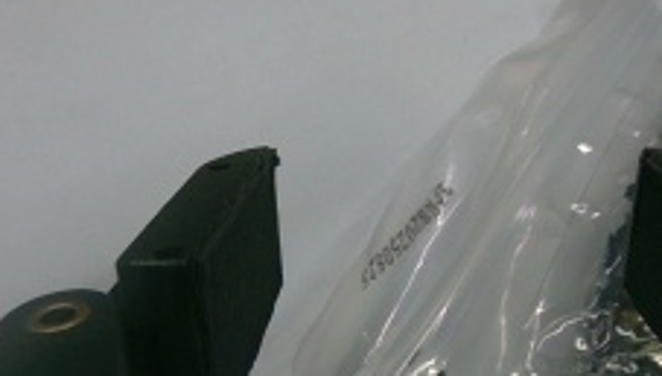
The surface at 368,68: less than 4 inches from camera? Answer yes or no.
No

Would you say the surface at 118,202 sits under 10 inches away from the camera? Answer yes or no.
Yes

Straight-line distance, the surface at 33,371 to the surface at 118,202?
It comes to 3.7 inches.

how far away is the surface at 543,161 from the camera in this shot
6.4 inches or so.

